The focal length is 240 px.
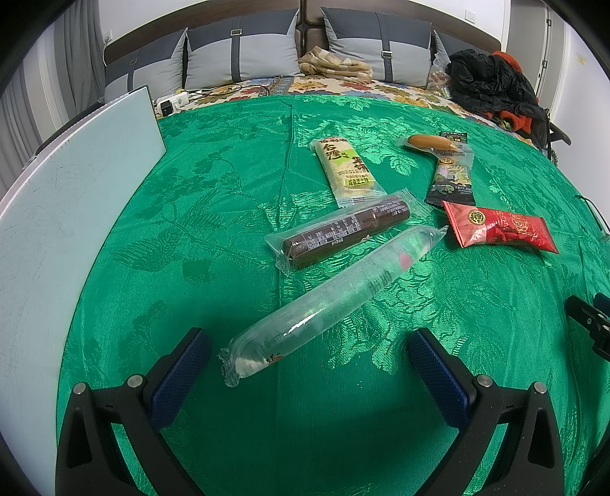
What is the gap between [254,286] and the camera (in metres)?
0.131

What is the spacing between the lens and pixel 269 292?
12.9 cm

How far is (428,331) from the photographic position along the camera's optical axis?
99mm

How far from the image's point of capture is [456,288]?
0.417ft

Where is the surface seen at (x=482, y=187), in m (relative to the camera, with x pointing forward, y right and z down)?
(0.198, 0.194, -0.083)

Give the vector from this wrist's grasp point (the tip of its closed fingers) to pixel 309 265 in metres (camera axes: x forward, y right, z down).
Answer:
(0.008, 0.002, -0.033)

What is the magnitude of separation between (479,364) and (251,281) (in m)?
0.143

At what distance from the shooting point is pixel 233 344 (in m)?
0.092

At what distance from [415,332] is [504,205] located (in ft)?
0.662

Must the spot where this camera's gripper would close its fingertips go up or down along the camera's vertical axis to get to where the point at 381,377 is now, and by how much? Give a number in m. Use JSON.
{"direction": "down", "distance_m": 0.021}

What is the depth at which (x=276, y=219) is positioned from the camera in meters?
0.162

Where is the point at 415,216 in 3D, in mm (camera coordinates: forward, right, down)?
(164, 83, -35)

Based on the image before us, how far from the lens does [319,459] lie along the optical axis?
0.077 metres

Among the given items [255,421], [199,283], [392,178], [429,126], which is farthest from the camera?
[429,126]

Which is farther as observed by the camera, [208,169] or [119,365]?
[208,169]

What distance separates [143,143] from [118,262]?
15.1 centimetres

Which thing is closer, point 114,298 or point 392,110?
point 114,298

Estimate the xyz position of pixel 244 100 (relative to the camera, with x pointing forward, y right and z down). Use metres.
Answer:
(0.358, -0.120, -0.307)

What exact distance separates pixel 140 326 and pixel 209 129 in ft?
0.929

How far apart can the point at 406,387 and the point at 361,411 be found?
26 millimetres

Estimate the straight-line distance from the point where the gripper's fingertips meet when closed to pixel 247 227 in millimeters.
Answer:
77

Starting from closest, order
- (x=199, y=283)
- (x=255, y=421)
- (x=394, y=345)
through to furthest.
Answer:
1. (x=255, y=421)
2. (x=394, y=345)
3. (x=199, y=283)

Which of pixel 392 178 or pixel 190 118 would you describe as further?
pixel 190 118

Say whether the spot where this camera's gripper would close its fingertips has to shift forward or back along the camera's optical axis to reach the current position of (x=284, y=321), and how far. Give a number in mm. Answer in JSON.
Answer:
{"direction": "back", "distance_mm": 32}

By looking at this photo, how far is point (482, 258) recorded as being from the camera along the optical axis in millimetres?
141

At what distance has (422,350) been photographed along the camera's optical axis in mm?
91

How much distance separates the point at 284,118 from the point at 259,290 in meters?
0.264
